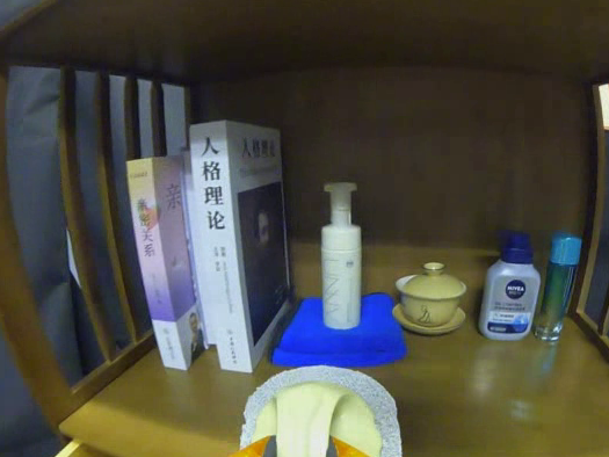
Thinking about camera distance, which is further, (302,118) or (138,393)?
(302,118)

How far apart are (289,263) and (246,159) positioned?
209 mm

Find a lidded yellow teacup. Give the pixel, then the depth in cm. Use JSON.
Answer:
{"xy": [430, 298], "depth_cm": 37.8}

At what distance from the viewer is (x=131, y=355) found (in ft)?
1.165

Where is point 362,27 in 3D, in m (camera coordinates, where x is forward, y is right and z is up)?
(0.307, 0.051, 0.221)

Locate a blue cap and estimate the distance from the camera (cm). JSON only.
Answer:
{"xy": [517, 248], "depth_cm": 35.2}

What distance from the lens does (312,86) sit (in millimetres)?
466

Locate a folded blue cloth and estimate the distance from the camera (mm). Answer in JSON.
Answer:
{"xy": [339, 341], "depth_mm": 354}

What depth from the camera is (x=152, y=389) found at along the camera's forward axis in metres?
0.310

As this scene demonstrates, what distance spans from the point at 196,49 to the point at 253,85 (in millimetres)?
149

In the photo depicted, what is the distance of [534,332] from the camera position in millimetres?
378

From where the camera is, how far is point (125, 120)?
0.367 meters

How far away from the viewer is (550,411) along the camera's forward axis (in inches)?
9.25

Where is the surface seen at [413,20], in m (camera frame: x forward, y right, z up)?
(0.280, 0.092, 0.218)

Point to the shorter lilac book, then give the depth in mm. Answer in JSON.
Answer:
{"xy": [165, 259], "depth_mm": 327}

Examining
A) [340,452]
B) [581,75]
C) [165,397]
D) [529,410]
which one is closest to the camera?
[340,452]

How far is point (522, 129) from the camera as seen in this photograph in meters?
0.405

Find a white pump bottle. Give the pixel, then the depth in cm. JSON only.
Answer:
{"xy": [342, 259], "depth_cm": 39.1}

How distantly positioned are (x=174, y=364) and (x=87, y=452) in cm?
14.1

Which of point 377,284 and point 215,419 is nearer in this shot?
point 215,419

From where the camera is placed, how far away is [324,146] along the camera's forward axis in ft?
1.564

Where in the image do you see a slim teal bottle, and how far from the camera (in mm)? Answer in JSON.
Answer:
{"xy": [556, 285], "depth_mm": 347}

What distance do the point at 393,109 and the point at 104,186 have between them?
343 mm
